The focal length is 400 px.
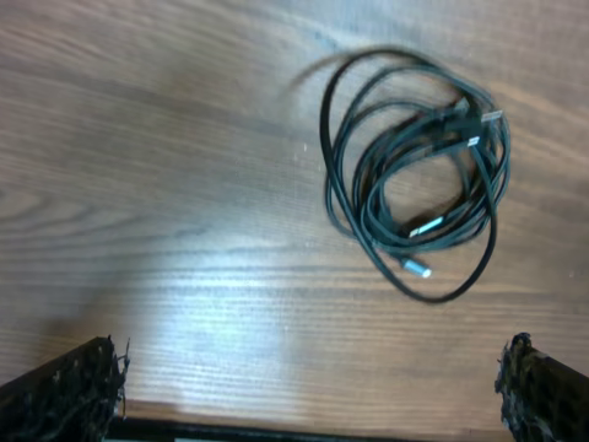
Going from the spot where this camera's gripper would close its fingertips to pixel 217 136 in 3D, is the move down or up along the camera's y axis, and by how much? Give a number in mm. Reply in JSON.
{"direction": "up", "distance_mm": 94}

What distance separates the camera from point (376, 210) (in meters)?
0.32

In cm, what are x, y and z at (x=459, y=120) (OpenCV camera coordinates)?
(12.3, -7.4, 28.9)

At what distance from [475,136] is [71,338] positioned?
36.3cm

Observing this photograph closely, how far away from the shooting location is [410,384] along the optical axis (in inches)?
15.76

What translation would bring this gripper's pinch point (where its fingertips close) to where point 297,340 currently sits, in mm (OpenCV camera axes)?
(-1, 76, 270)

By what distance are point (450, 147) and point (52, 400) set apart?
0.941 ft

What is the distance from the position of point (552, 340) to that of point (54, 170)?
0.48m

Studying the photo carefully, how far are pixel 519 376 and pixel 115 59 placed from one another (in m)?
0.28

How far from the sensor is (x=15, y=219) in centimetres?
30.0

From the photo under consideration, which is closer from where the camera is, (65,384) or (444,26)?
(65,384)

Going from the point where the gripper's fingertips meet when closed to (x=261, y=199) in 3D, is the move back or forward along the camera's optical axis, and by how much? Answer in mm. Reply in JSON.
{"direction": "forward", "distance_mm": 216}

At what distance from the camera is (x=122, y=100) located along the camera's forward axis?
0.28 meters

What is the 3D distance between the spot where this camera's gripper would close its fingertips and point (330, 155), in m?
0.22

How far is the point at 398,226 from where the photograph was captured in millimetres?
330

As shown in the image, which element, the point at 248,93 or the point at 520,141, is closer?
the point at 248,93

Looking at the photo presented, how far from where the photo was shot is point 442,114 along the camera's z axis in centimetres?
29.5

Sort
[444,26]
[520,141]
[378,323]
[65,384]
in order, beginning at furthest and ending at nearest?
[378,323] > [520,141] > [444,26] > [65,384]

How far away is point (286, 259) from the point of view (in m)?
0.33

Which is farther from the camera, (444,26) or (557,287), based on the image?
(557,287)

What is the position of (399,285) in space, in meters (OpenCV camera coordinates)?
(0.094, 0.058, 0.353)

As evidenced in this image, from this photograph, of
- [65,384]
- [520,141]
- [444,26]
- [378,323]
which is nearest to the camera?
[65,384]

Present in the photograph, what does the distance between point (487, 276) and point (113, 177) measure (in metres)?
0.33

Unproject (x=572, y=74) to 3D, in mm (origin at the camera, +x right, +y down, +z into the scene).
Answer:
(215, -114, 295)

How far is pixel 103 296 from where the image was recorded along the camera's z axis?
1.083ft

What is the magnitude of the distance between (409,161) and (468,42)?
0.308 feet

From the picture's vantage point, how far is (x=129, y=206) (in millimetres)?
304
